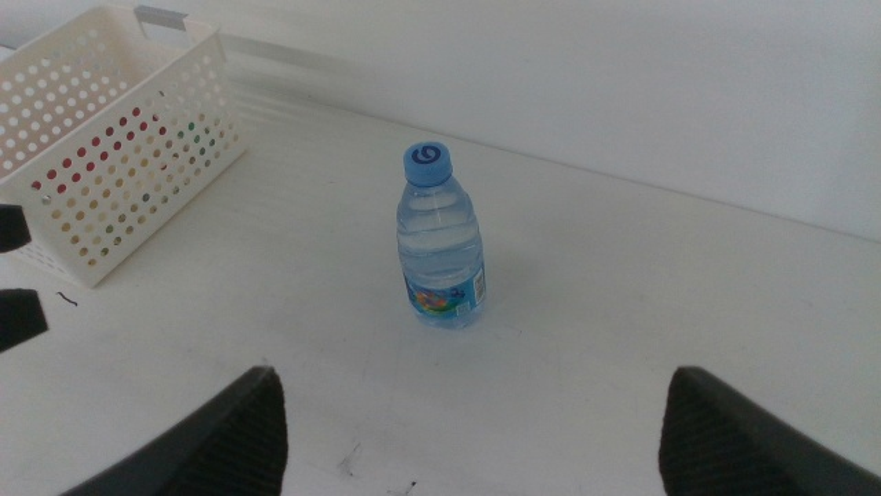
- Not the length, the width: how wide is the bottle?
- Approximately 59 mm.
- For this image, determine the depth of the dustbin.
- I'd say 537 mm.
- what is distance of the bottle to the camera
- About 434 mm from the camera.
